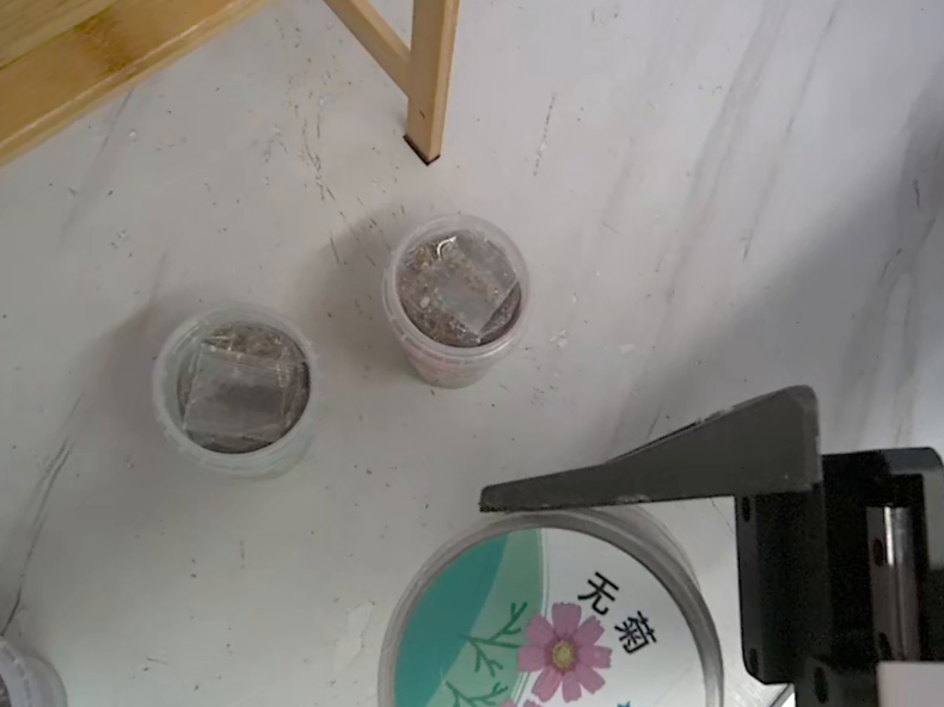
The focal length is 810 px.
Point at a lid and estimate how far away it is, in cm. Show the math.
Pixel: (552, 666)
Opposite edges: (381, 696), (721, 696)
Size in pixels = 721 - 381 = 340 px
Physical size ≈ 8.2 cm
Distance = focal length * physical size / size in pixels = 810 * 8.2 / 340 = 19.5 cm
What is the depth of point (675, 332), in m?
0.46
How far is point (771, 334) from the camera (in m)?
0.48
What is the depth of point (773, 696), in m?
0.42
